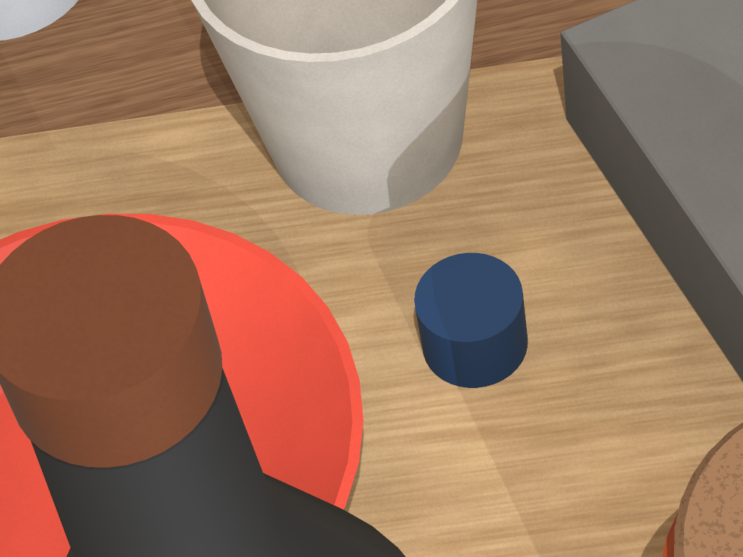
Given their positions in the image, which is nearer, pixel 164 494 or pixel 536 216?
pixel 164 494

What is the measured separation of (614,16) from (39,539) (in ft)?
0.733

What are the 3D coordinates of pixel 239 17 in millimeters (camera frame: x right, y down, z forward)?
(-39, -77, 669)

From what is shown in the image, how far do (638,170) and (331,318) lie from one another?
9.8 centimetres

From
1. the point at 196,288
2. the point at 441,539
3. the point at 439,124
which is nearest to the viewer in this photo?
the point at 196,288

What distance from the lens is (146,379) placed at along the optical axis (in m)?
0.293

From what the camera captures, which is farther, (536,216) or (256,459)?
(536,216)

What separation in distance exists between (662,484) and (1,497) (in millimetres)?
184

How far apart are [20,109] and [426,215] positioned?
0.140 metres

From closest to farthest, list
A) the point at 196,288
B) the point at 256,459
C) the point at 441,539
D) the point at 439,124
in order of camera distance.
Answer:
the point at 196,288 < the point at 256,459 < the point at 441,539 < the point at 439,124

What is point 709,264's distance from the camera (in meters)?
0.618

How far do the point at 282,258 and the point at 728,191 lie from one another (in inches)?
5.43

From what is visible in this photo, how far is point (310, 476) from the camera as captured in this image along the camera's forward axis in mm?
614

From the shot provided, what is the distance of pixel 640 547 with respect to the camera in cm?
60.8

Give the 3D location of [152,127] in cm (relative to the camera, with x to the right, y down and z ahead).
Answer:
(-6.9, -4.8, 71.4)

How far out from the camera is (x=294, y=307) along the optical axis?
0.641 m

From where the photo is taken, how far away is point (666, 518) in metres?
0.612

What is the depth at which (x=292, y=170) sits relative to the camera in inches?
26.54

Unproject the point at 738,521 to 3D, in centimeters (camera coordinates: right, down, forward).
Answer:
(7.6, 5.0, 46.8)

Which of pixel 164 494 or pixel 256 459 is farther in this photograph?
pixel 256 459

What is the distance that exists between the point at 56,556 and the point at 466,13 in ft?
0.615

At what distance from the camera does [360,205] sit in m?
0.679

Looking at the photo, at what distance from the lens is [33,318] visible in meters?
0.301
